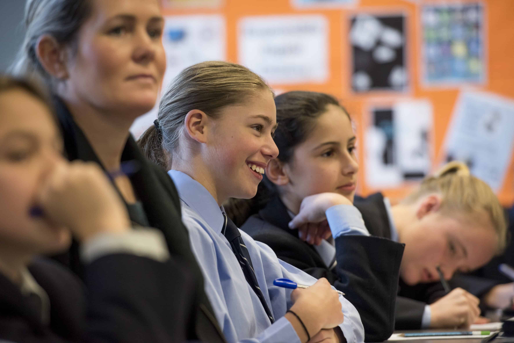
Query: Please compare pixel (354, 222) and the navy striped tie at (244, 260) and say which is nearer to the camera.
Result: the navy striped tie at (244, 260)
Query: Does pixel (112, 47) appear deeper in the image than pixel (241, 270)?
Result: no
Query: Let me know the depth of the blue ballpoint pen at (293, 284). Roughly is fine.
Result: 6 ft
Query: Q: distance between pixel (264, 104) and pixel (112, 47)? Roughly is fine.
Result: 2 ft
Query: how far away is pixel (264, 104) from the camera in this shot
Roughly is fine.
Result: 6 ft
